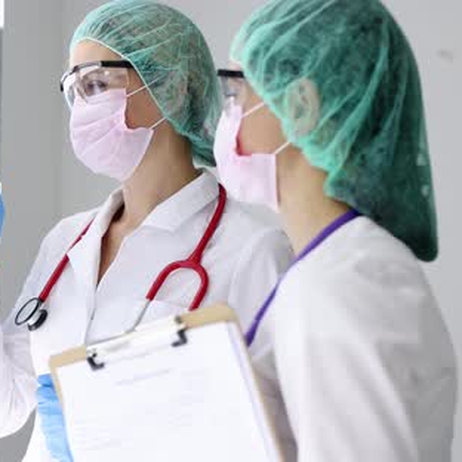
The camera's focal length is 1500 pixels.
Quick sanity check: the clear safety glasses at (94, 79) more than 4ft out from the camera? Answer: yes
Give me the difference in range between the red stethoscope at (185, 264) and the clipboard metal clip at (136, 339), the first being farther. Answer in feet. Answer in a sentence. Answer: I'd say 1.0ft.
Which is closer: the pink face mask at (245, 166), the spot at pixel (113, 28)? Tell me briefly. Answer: Should be the pink face mask at (245, 166).
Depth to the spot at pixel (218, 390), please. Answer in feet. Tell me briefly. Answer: Around 5.8ft.
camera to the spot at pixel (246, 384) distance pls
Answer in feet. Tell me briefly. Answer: Close to 5.7ft.
